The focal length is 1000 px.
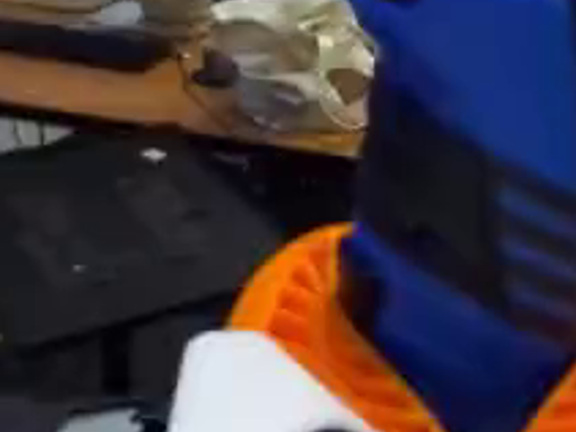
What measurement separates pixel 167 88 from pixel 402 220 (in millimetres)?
1506

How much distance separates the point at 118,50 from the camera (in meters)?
1.762

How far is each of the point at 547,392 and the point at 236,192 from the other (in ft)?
2.866

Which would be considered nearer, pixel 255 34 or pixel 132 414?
pixel 132 414

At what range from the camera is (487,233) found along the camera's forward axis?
0.151 m

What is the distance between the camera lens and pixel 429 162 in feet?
0.495

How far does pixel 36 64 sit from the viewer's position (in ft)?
5.715

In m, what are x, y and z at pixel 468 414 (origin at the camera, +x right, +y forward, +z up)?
(0.030, 0.164, -0.033)

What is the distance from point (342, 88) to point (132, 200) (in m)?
0.531

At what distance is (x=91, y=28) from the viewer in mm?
1892

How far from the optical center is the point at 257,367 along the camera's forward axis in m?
0.153

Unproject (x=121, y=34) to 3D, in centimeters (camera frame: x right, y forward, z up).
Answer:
(-28.9, 183.8, 32.4)

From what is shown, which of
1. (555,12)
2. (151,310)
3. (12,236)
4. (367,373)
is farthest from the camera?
(12,236)

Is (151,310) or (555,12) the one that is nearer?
(555,12)

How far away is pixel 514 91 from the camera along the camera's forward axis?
0.457ft

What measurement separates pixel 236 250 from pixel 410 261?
77.1cm

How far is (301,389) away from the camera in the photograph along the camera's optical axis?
14.9 cm

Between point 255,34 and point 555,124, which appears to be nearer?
point 555,124

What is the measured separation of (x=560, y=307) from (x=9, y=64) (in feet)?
5.528

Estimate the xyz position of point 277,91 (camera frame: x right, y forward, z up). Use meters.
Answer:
(-0.013, 1.424, 0.175)

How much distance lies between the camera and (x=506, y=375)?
15.9 centimetres

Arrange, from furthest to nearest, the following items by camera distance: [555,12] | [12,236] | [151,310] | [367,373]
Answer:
[12,236], [151,310], [367,373], [555,12]

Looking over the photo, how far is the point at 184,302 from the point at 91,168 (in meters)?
0.271
